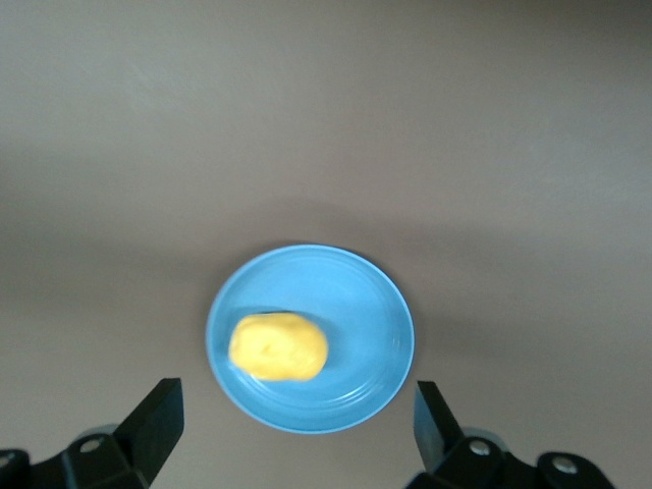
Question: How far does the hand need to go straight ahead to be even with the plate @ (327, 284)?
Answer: 235 mm

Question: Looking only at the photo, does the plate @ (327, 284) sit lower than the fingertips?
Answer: no

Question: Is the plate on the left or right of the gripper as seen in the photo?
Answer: right

